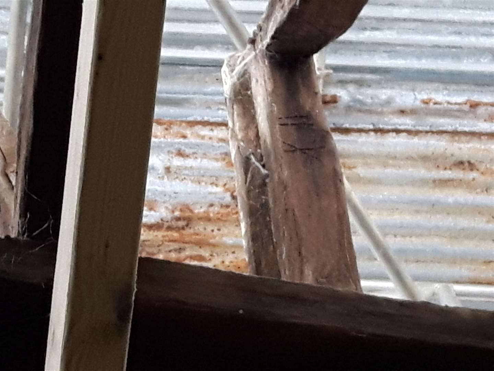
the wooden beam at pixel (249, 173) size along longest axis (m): 0.4
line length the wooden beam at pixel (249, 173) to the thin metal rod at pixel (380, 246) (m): 1.0
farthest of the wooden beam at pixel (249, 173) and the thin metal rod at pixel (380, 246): thin metal rod
